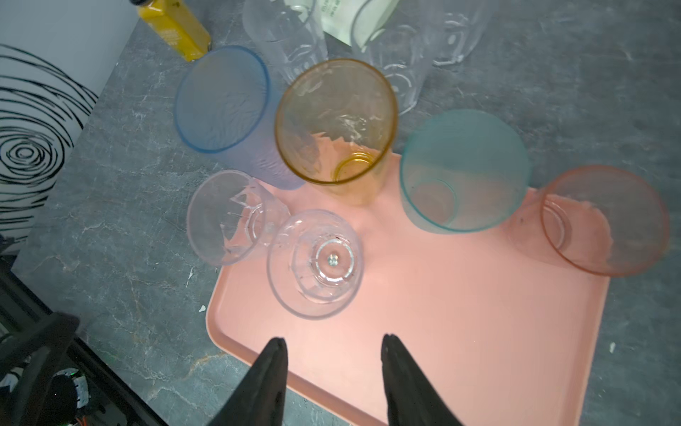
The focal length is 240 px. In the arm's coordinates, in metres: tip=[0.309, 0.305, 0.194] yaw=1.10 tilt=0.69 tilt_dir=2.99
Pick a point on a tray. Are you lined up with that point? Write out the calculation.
Tray: pixel (460, 313)
Spot straight below the gripper: (370, 290)
Gap right in the picture ≈ 0.091 m
Gap up in the picture ≈ -0.021 m
Picture right, in the arm's axes = (cos(yaw), sin(yaw)) = (cos(1.10), sin(1.10)) = (0.454, 0.891)
Picture up, in the arm's axes = (-sin(yaw), cos(yaw)) = (-0.891, 0.454)
Move = gap right * picture right + gap up * picture up = 0.091 * (0.454, 0.891) + (-0.021) * (-0.891, 0.454) = (0.060, 0.072) m
Target = tip + move = (0.309, 0.305) + (0.060, 0.072) = (0.369, 0.377) m
Distance to move = sqrt(0.060^2 + 0.072^2) = 0.094 m
Lined up (within 0.02 m)? 0.094 >= 0.02, so no
